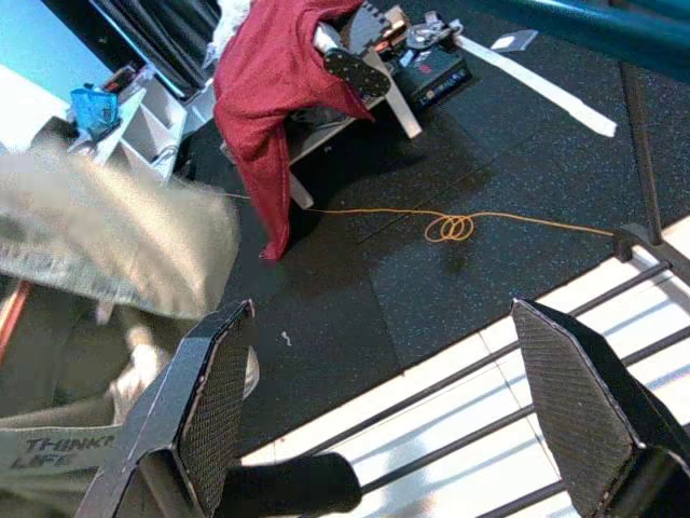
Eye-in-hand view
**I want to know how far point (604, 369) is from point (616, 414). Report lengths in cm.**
1.0 centimeters

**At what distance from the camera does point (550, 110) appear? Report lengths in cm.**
113.5 centimeters

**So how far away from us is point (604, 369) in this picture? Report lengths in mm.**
78 millimeters

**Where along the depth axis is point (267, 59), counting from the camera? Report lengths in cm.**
115.2 centimeters

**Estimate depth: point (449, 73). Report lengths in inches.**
54.2 inches

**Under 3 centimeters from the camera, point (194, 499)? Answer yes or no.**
no

